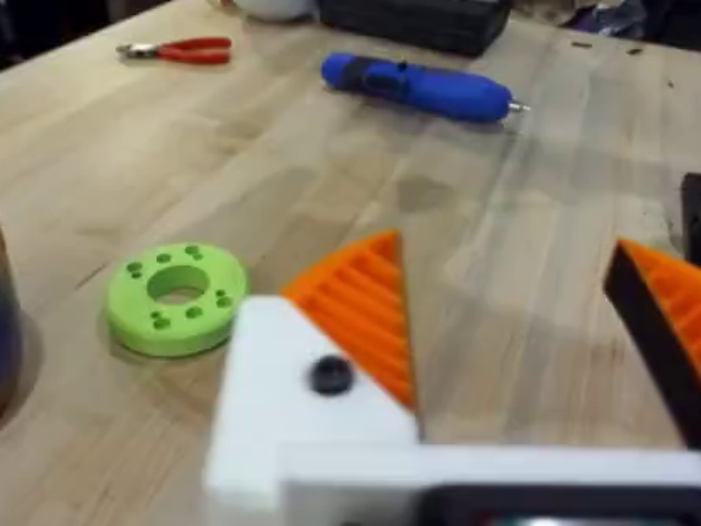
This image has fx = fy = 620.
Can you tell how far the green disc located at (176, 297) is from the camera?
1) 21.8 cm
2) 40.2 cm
2) 40.2 cm
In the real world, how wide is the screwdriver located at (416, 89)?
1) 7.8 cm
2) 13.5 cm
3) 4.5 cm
3) 4.5 cm
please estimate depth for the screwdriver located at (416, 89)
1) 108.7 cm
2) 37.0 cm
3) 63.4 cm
3) 63.4 cm
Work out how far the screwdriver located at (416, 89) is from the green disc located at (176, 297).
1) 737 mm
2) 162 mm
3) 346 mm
3) 346 mm
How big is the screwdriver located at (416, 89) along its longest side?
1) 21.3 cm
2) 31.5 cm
1) 21.3 cm
